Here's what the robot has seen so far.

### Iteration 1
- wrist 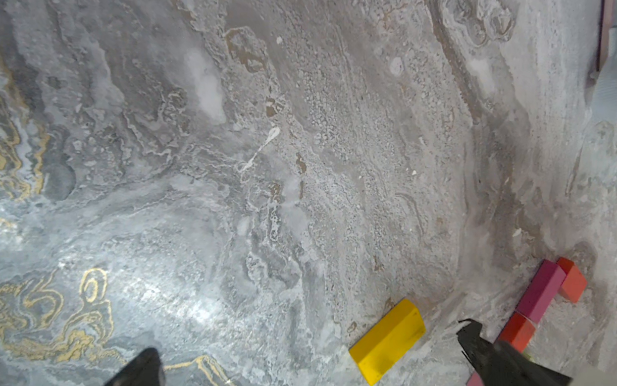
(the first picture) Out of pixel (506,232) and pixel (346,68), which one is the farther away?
pixel (506,232)
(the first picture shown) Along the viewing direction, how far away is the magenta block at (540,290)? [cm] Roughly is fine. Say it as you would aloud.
thirty-four centimetres

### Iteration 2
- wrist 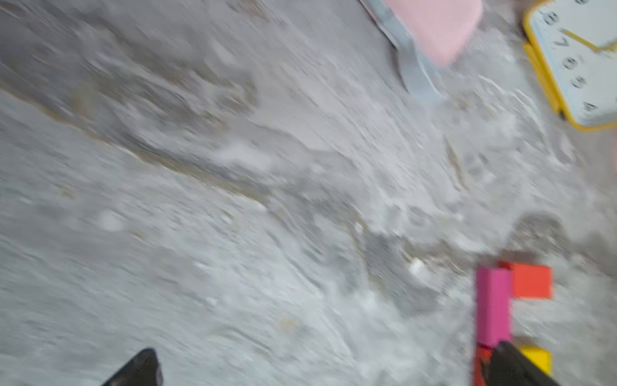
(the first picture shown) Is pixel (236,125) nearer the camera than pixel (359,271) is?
yes
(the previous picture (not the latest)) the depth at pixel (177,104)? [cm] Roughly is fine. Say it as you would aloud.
fifteen centimetres
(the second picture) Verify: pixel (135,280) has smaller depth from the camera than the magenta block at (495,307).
yes
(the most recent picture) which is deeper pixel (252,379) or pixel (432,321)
pixel (432,321)
